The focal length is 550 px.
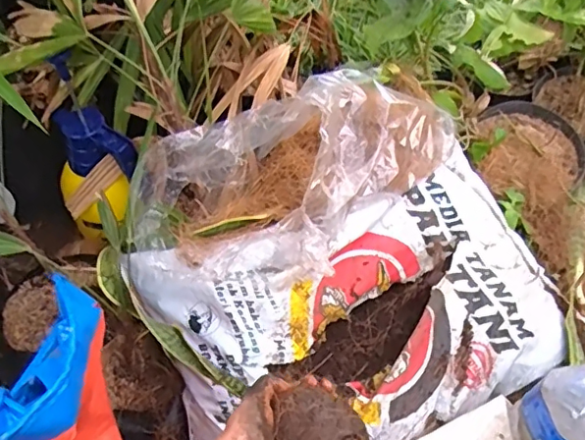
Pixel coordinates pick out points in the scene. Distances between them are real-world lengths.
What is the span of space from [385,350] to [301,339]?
12.5 centimetres

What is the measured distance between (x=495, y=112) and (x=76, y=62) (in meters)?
0.642

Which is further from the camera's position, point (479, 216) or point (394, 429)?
point (479, 216)

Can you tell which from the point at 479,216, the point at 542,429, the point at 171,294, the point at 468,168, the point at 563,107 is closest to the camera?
the point at 542,429

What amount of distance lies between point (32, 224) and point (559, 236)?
0.877 m

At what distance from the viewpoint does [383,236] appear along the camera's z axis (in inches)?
27.75

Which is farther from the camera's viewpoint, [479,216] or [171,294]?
[479,216]

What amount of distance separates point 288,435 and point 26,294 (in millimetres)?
475

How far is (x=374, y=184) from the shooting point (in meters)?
0.650

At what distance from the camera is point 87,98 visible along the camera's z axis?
79.5cm

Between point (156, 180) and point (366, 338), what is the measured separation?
0.318m

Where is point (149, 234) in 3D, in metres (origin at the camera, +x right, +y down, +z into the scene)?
(-0.158, 0.016, 0.609)

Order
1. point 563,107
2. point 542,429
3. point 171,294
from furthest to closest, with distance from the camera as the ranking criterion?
point 563,107 → point 171,294 → point 542,429

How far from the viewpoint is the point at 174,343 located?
1.777 ft

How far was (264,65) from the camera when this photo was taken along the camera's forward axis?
71.0 cm

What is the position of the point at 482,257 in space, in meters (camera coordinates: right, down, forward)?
(0.241, 0.048, 0.700)

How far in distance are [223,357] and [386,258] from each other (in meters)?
0.239

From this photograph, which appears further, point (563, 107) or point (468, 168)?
point (563, 107)

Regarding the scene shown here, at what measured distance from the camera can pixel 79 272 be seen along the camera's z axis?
29.71 inches

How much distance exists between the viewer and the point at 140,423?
2.085 ft

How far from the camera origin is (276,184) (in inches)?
27.24

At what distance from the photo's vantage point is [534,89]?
1023mm

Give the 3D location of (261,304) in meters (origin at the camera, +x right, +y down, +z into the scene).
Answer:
(-0.034, 0.094, 0.607)
